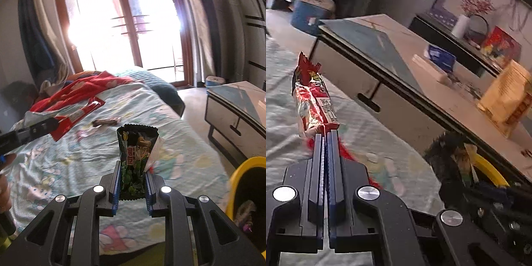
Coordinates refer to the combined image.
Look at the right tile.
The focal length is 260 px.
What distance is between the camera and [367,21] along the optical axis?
3.992 ft

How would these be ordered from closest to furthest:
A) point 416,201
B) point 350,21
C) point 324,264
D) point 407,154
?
point 324,264 < point 416,201 < point 407,154 < point 350,21

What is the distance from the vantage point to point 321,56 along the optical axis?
3.164 feet

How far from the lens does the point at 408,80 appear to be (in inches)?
36.68

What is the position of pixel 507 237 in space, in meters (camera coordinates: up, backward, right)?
(-0.067, -0.146, 0.071)

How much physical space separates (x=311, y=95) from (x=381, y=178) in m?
0.17

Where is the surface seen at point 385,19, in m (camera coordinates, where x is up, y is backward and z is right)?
(0.638, -1.402, -0.057)

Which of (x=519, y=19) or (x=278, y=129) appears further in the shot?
(x=519, y=19)

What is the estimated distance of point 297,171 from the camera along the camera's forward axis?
95mm

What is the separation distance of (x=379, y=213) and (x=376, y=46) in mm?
1012

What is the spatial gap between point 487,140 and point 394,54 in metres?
0.51

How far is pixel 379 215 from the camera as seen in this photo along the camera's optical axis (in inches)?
3.03

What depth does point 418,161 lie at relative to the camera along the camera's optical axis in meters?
0.37

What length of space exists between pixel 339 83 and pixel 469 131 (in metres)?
0.53

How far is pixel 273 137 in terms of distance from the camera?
0.849ft

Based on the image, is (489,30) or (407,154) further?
(489,30)

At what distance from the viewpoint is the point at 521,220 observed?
156mm

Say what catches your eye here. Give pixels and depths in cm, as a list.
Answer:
- red-and-silver snack wrapper [314, 101]: 15.1 cm
